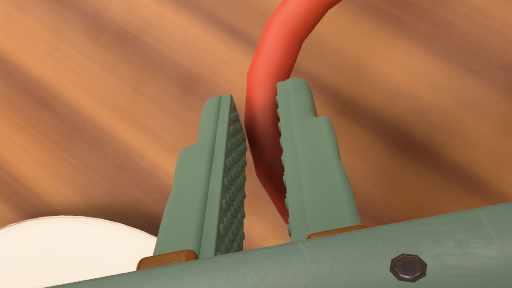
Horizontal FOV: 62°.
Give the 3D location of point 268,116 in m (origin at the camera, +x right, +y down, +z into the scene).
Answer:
(0.004, -0.010, 0.151)

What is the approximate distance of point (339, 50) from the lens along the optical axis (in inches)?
8.40

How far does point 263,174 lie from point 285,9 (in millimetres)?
58

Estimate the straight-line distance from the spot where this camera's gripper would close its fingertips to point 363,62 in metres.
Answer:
0.08

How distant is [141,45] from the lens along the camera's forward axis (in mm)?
240

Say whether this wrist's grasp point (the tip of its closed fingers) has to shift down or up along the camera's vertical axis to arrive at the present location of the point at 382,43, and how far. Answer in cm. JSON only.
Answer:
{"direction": "up", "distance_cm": 3.7}

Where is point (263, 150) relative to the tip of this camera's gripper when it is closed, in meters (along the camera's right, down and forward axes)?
(0.001, 0.014, -0.001)

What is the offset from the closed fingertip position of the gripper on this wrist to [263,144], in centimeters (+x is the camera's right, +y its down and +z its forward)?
(0.1, 1.2, -0.1)

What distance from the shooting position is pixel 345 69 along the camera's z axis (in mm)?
212

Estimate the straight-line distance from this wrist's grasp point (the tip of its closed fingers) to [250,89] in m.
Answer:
0.009

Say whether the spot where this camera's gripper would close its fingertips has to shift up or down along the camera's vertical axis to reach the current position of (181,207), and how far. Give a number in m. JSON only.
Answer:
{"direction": "down", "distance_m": 0.026}

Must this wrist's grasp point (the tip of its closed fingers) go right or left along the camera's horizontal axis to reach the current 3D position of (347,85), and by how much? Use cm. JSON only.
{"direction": "right", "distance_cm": 4.3}

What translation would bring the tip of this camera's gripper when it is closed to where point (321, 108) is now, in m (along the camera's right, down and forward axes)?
(0.031, -0.006, 0.062)

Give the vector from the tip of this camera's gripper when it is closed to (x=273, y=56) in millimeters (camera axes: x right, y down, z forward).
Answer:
(4, -19, -1)

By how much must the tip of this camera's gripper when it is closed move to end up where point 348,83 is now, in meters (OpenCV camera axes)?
(0.044, -0.018, 0.060)

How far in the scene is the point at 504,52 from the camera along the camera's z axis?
0.20 m

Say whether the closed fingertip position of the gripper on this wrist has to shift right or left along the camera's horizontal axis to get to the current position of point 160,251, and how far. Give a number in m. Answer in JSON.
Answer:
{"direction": "left", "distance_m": 0.022}

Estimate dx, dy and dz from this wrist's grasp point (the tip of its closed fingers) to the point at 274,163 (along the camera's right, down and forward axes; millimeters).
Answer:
(5, 18, -2)
